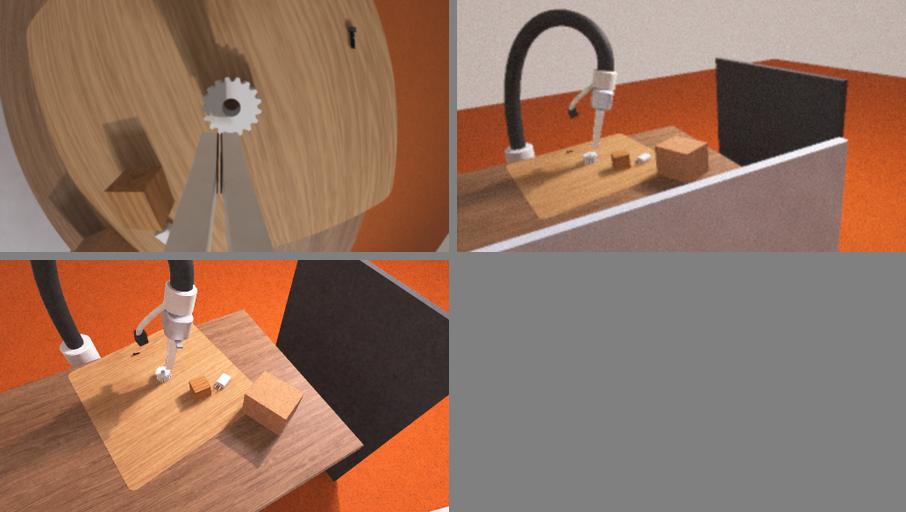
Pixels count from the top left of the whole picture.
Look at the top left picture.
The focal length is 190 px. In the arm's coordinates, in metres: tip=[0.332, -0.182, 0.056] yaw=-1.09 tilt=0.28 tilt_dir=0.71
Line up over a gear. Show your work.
Gear: at (231, 118)
Spot straight below the gripper: (223, 124)
Gap right in the picture ≈ 0.007 m
Gap up in the picture ≈ 0.011 m
Picture right, in the arm's axes = (cos(yaw), sin(yaw)) = (cos(-1.09), sin(-1.09)) = (0.462, -0.887)
Picture up, in the arm's axes = (-sin(yaw), cos(yaw)) = (0.887, 0.462)
Move = gap right × picture right + gap up × picture up = 0.007 × (0.462, -0.887) + 0.011 × (0.887, 0.462) = (0.013, -0.001) m
Goal = tip + move = (0.332, -0.182) + (0.013, -0.001) = (0.345, -0.183) m
Distance to move = √(0.013² + (-0.001)²) = 0.013 m
Lined up already (within 0.02 m)? 0.013 < 0.02, so yes
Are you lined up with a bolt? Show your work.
Bolt: at (352, 36)
Spot straight below the gripper: (223, 124)
Gap right in the picture ≈ 0.113 m
Gap up in the picture ≈ 0.087 m
Picture right, in the arm's axes = (cos(yaw), sin(yaw)) = (cos(-1.09), sin(-1.09)) = (0.462, -0.887)
Picture up, in the arm's axes = (-sin(yaw), cos(yaw)) = (0.887, 0.462)
Move = gap right × picture right + gap up × picture up = 0.113 × (0.462, -0.887) + 0.087 × (0.887, 0.462) = (0.129, -0.060) m
Goal = tip + move = (0.332, -0.182) + (0.129, -0.060) = (0.461, -0.242) m
Distance to move = √(0.129² + (-0.060)²) = 0.142 m
Lined up (within 0.02 m)? 0.142 ≥ 0.02, so no
